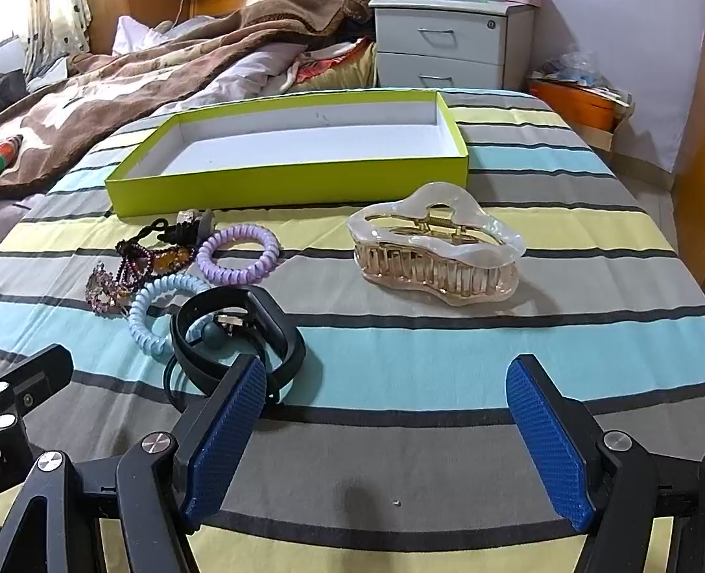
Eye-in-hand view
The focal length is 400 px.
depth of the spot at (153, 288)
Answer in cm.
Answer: 21.2 centimeters, roughly.
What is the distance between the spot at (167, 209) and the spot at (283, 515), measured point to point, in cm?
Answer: My estimate is 23.7 centimeters.
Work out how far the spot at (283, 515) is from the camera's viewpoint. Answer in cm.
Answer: 12.9 centimeters or so.
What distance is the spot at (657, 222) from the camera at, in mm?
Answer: Somewhere near 993 millimeters.
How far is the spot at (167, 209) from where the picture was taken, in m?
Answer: Close to 0.280 meters.
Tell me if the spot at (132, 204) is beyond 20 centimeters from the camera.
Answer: Yes
